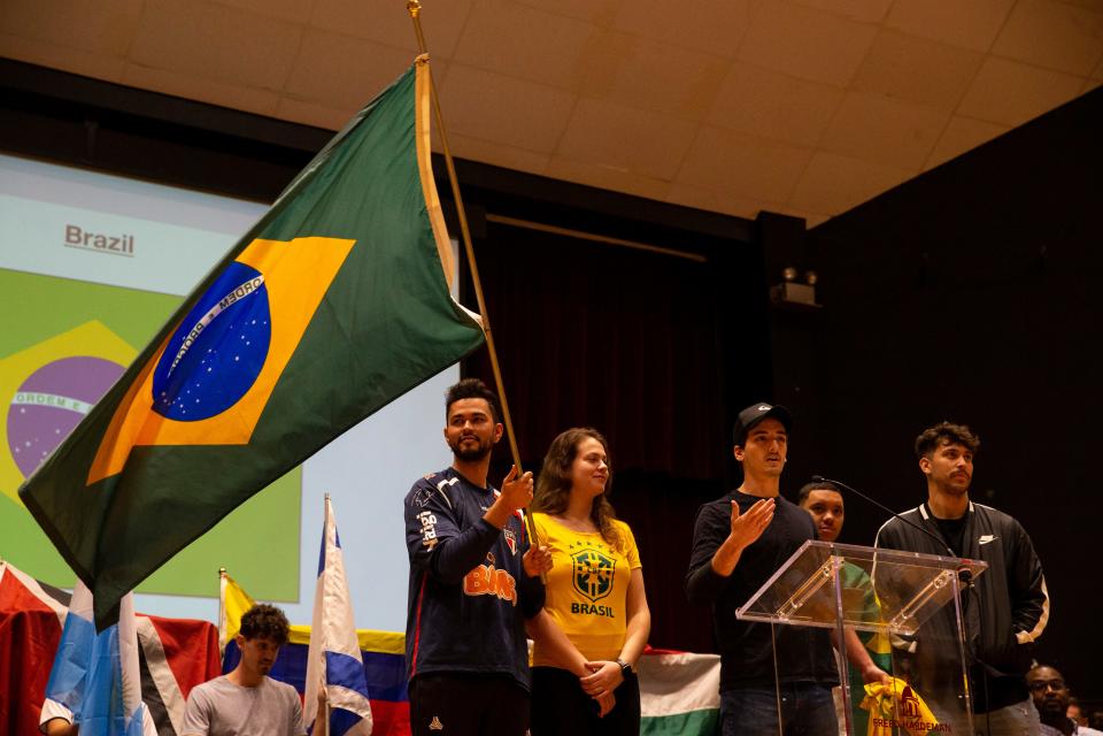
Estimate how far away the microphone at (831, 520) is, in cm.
332.2
